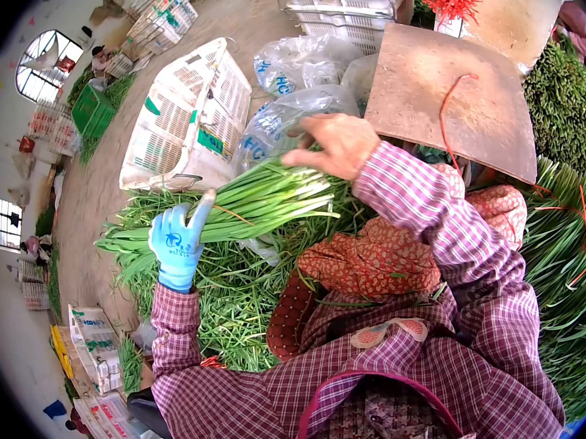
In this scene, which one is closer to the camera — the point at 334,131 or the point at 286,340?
the point at 334,131

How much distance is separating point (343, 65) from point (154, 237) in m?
0.961

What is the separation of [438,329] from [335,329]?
18.7 centimetres

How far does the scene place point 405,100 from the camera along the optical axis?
0.381 meters

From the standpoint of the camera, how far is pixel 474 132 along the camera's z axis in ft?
1.059

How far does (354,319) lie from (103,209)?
85.39 inches

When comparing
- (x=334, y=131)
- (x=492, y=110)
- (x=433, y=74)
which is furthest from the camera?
(x=433, y=74)

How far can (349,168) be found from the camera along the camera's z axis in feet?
0.742

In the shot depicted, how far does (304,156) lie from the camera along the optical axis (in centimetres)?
25.9

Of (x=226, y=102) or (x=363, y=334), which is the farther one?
(x=226, y=102)

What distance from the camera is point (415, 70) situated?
1.250 feet

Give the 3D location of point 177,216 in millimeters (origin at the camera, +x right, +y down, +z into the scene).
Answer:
(-165, -3, 290)

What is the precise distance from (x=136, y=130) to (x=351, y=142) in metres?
1.022

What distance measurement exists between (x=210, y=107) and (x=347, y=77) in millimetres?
495

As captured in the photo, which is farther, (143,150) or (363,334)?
(143,150)

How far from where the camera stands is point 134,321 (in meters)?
1.092

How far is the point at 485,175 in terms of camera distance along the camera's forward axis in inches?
23.51

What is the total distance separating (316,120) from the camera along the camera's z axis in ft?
0.817

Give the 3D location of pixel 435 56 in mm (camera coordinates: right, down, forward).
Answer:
(351, -412, 367)

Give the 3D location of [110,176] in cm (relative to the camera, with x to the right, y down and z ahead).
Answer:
(-157.0, -35.3, 142.5)

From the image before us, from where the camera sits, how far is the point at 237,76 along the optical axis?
0.829 meters

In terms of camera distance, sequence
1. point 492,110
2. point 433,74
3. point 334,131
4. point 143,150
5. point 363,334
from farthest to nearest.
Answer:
point 143,150 > point 433,74 > point 492,110 > point 363,334 > point 334,131

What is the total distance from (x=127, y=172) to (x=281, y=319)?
863 millimetres
